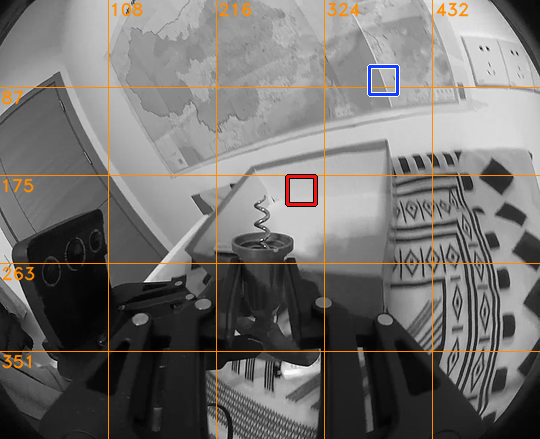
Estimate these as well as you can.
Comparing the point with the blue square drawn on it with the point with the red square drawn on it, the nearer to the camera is the point with the blue square drawn on it.
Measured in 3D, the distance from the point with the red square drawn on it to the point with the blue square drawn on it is 28 cm.
